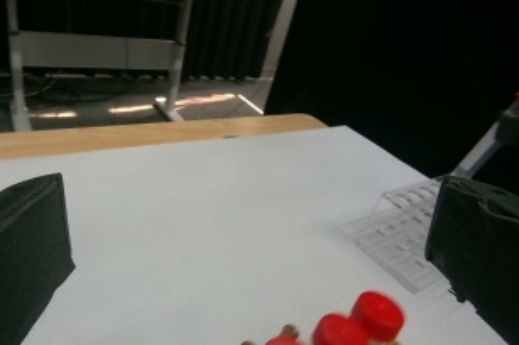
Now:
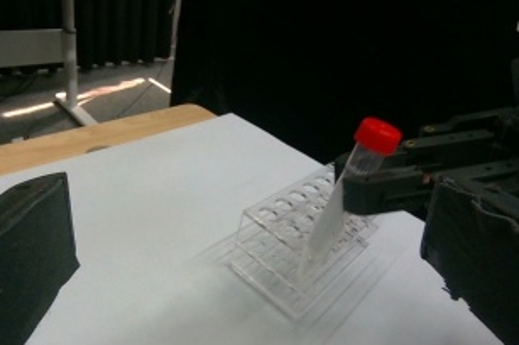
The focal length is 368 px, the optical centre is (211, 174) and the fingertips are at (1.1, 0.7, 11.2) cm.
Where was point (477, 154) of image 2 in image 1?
out of view
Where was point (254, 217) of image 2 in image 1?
[396, 197]
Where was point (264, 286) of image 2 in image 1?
[391, 262]
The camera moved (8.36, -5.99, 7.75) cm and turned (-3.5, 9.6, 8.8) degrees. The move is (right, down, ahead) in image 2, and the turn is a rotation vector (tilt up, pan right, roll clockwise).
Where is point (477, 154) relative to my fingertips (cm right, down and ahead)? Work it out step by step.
Same point in image 1: out of view, so can't triangulate
Depth by eye ≈ 21.7 cm
Right of the camera ≈ 15.9 cm
Down from the camera ≈ -1.2 cm
Offset = (right, down, depth) − fingertips = (15.9, -1.2, 21.7) − (1.1, 0.7, 11.2) = (14.8, -1.9, 10.5) cm
Between the fingers? no
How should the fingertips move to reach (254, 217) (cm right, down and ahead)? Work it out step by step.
Same point in image 1: (396, 197)
Lens distortion: small
Without the rotation = (396, 197) rotated by (3.5, -9.6, -8.8) degrees = (324, 152)
Disparity in x = 324 − 254 = 70 px
Pixels from centre = 324 − 211 = 113 px
Depth = (focal length × move right − pixels from centre × move ahead) ÷ disparity = (368 × 8.36 − 113 × 7.75) ÷ 70 = (3076.48 − 875.75) ÷ 70 = 2200.73 ÷ 70 = 31.4 cm
Right of the camera = (x − centre x) × depth ÷ focal length = (254 − 211) × 31.4 ÷ 368 = 3.7 cm
Down from the camera = (y − centre y) × depth ÷ focal length = (217 − 174) × 31.4 ÷ 368 = 3.7 cm
Offset = (right, down, depth) − fingertips = (3.7, 3.7, 31.4) − (1.1, 0.7, 11.2) = (2.6, 3.0, 20.2) cm
Between the fingers? no
